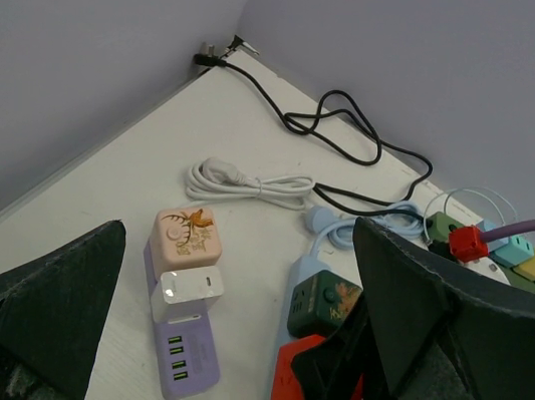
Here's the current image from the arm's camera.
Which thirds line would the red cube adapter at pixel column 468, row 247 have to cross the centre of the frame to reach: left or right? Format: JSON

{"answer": "left"}

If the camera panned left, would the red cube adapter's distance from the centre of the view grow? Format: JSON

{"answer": "yes"}

